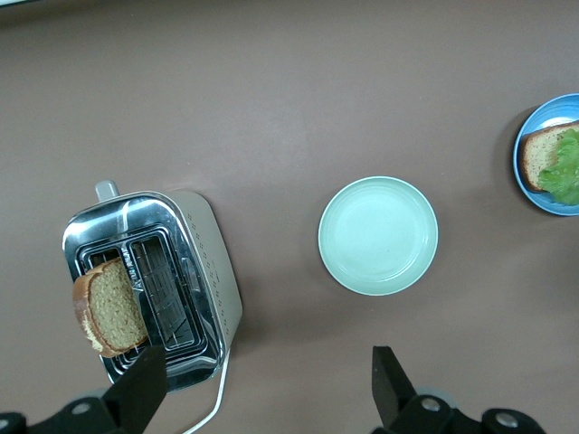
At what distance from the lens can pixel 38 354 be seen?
0.610 meters

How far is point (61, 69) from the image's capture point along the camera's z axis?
56.5cm

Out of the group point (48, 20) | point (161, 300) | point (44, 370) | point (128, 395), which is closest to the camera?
point (128, 395)

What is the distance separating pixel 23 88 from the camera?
56.7 cm

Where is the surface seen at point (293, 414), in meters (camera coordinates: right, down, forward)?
(0.002, 0.348, 0.626)

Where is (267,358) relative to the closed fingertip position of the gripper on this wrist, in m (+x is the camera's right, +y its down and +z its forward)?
(-0.034, 0.180, 0.451)

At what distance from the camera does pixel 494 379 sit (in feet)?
2.044

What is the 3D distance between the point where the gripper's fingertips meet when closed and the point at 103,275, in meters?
0.315

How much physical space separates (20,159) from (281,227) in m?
0.450

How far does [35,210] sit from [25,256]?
8.2 centimetres

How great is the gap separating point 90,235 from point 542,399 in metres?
0.782

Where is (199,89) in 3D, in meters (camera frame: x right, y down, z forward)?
(-0.152, -0.214, 0.571)

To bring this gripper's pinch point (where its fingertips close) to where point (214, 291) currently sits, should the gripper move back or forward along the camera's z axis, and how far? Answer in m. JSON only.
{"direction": "forward", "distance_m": 0.280}

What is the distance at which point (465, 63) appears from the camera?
57.2 centimetres

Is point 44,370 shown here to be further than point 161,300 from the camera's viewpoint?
Yes

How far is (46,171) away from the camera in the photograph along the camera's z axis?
58.1 centimetres

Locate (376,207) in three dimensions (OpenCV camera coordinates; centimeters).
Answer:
(14.1, -2.2, 58.6)

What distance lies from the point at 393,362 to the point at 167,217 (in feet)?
1.103

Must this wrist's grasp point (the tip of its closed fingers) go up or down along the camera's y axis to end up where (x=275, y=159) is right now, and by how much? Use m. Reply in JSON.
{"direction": "up", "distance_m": 0.164}

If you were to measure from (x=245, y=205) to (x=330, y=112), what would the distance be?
20.9cm

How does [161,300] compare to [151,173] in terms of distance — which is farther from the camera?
[151,173]

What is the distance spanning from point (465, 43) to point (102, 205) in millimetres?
596

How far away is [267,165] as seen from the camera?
1.916ft

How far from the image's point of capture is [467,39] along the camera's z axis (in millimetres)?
568

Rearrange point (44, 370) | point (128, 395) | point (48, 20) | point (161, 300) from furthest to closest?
point (44, 370)
point (48, 20)
point (161, 300)
point (128, 395)

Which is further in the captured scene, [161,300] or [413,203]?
[413,203]

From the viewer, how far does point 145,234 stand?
0.409 metres
